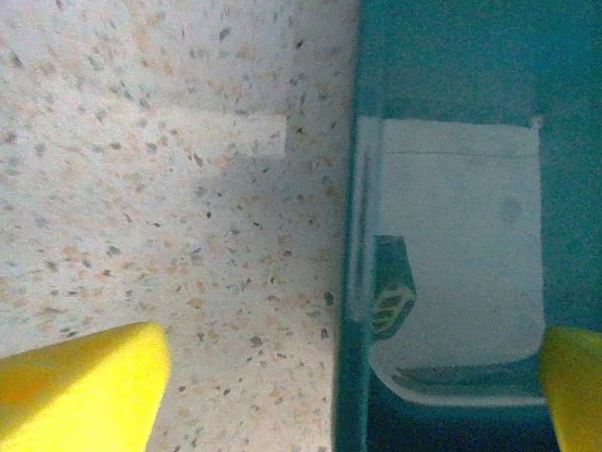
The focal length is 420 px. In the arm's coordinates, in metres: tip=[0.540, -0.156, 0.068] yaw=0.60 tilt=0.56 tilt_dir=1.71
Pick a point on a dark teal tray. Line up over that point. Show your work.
Dark teal tray: at (578, 15)
Going straight down, the gripper lands at: (313, 298)
Error right in the image ≈ 0.098 m
Error up in the image ≈ 0.103 m
Image right, in the arm's axes = (cos(yaw), sin(yaw)) = (cos(0.60), sin(0.60)) = (0.825, 0.565)
Image up, in the arm's axes = (-sin(yaw), cos(yaw)) = (-0.565, 0.825)
Move = error right × image right + error up × image up = 0.098 × (0.825, 0.565) + 0.103 × (-0.565, 0.825) = (0.023, 0.140) m
Target = tip + move = (0.540, -0.156) + (0.023, 0.140) = (0.563, -0.016) m
Length of the move = √(0.023² + 0.140²) = 0.142 m
Already lined up (within 0.02 m)? 0.142 ≥ 0.02, so no
